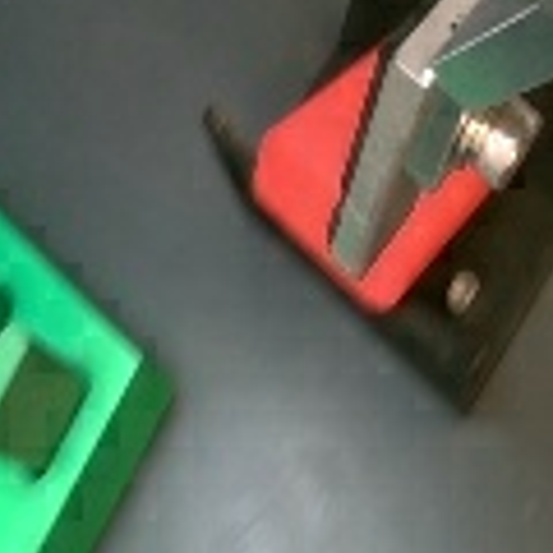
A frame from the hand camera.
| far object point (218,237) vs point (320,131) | Point (218,237). |
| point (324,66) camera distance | 353 mm. |
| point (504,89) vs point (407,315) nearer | Point (504,89). |
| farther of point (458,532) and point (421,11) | Point (458,532). |
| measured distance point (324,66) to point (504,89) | 255 mm. |
